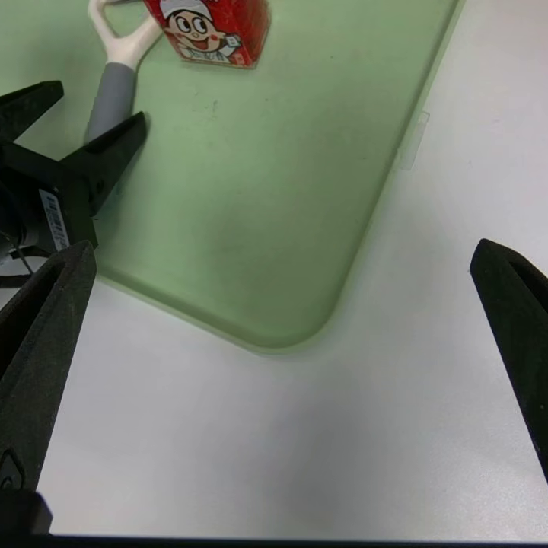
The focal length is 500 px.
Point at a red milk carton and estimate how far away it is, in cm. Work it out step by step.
Position in the image: (216, 29)
Endpoints: (166, 33), (266, 33)
Size in pixels = 266 - 166 = 100 px
Actual size ≈ 5.3 cm
Depth = focal length * actual size / size in pixels = 500 * 5.3 / 100 = 26.5 cm
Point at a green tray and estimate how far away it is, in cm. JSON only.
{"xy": [233, 221], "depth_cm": 26.4}
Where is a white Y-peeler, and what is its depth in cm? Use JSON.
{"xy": [129, 48], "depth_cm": 28.8}
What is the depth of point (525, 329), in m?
0.090
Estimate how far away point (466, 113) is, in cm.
23.6
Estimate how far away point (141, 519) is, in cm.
25.8
